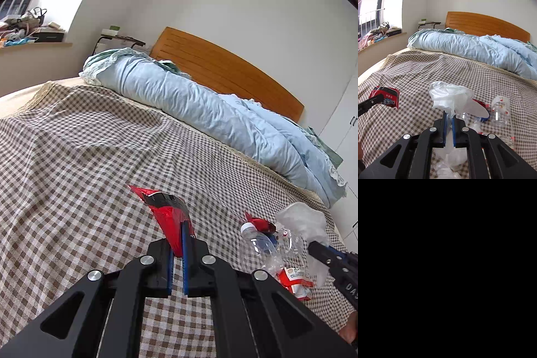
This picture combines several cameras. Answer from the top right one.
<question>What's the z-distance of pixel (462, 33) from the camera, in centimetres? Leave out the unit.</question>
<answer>97.0</answer>
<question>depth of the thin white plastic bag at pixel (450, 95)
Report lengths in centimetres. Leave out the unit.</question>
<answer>13.7</answer>
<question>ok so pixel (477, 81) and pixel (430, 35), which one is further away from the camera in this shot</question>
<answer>pixel (430, 35)</answer>
